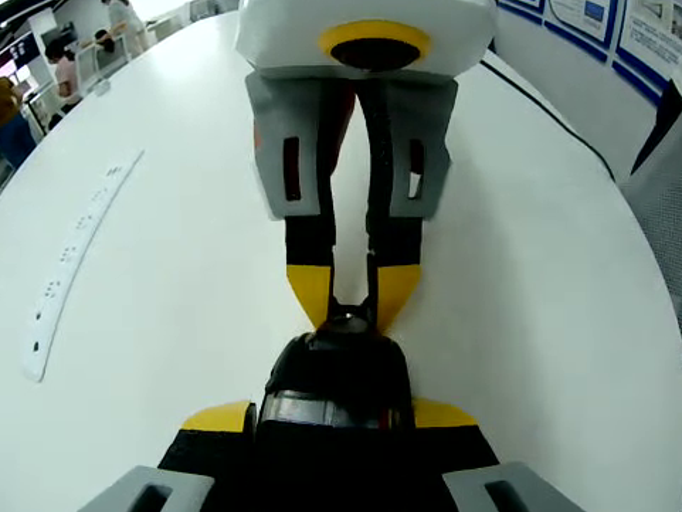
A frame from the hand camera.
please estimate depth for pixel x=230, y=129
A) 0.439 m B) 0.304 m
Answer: B) 0.304 m
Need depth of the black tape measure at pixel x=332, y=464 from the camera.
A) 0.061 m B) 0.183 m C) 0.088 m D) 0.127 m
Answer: A) 0.061 m
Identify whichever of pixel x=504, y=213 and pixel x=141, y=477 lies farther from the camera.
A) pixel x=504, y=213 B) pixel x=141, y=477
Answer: A) pixel x=504, y=213
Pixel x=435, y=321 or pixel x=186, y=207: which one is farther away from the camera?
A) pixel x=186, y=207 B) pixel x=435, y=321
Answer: A) pixel x=186, y=207
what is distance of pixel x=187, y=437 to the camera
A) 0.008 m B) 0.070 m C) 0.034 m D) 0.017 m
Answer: B) 0.070 m
